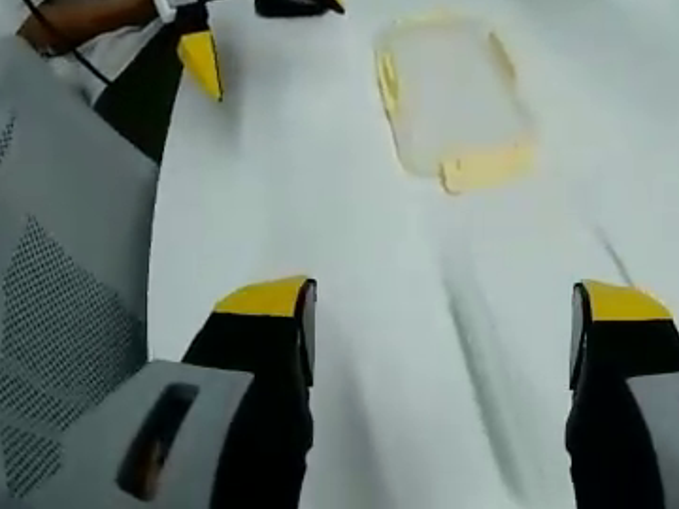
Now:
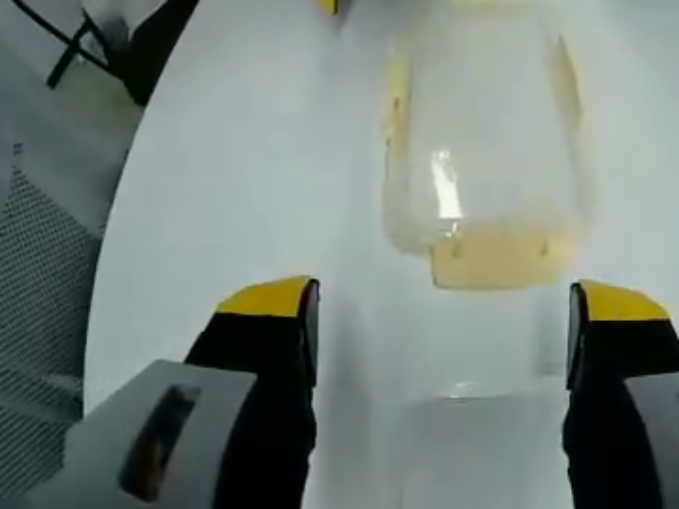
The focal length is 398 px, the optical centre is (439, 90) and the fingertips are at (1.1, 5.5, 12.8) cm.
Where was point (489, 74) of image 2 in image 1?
[447, 65]
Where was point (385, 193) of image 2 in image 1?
[394, 143]
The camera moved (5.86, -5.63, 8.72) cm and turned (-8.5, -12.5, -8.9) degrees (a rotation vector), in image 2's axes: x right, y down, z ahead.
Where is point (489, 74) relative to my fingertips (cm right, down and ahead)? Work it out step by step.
In image 1: (447, 65)
Lens distortion: small
With the camera's turn undone = (447, 65) rotated by (8.5, 12.5, 8.9) degrees = (545, 12)
Shift in y = 12 - 74 = -62 px
Pixels from centre = 12 - 90 = -78 px
Depth = (focal length * move down - pixels from centre * move ahead) / shift = (398 * (-5.63) - (-78) * 8.72) / (-62) = (-2240.74 - (-680.16)) / (-62) = -1560.58 / (-62) = 25.2 cm
Right of the camera = (x - centre x) * depth / focal length = (489 - 439) * 25.2 / 398 = 3.2 cm
Down from the camera = (y - centre y) * depth / focal length = (74 - 90) * 25.2 / 398 = -1.0 cm
From the fingertips = (right, down, depth) - fingertips = (3.2, -1.0, 25.2) - (1.1, 5.5, 12.8) = (2.1, -6.5, 12.4) cm
If I closed now, would that point be between the fingertips? no
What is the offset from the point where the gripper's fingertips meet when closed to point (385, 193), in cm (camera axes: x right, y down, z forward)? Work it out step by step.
In image 1: (394, 143)
Lens distortion: small
With the camera's turn undone = (394, 143) rotated by (8.5, 12.5, 8.9) degrees = (478, 83)
Shift in y = 83 - 193 = -110 px
Pixels from centre = 83 - 90 = -7 px
Depth = (focal length * move down - pixels from centre * move ahead) / shift = (398 * (-5.63) - (-7) * 8.72) / (-110) = (-2240.74 - (-61.04)) / (-110) = -2179.7 / (-110) = 19.8 cm
Right of the camera ~ -2.7 cm
Down from the camera ~ 5.3 cm
From the fingertips = (right, down, depth) - fingertips = (-2.7, 5.3, 19.8) - (1.1, 5.5, 12.8) = (-3.8, -0.2, 7.0) cm
If I closed now, would that point be between the fingertips? no
